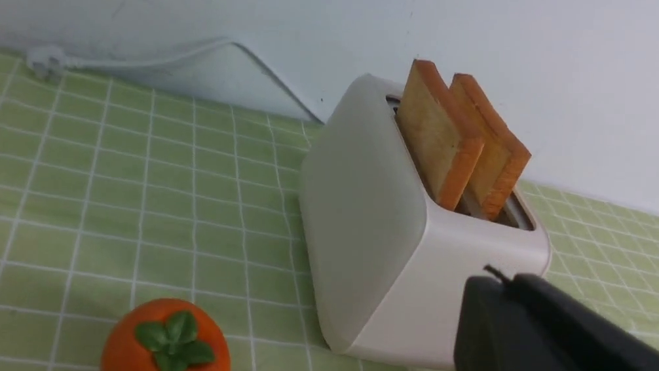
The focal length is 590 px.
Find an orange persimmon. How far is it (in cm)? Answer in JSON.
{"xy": [127, 358], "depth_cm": 35.1}
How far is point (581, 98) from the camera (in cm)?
74.6
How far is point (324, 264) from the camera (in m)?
0.527
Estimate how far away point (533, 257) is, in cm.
41.9
